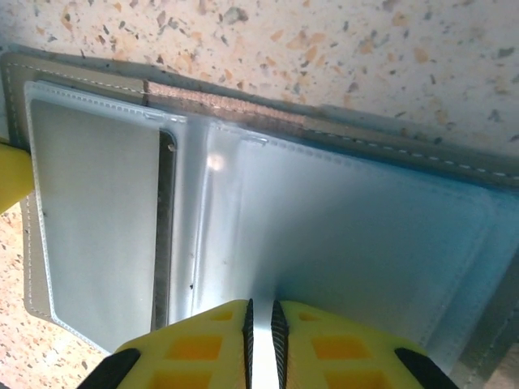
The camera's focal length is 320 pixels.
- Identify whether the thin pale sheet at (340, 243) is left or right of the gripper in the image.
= right
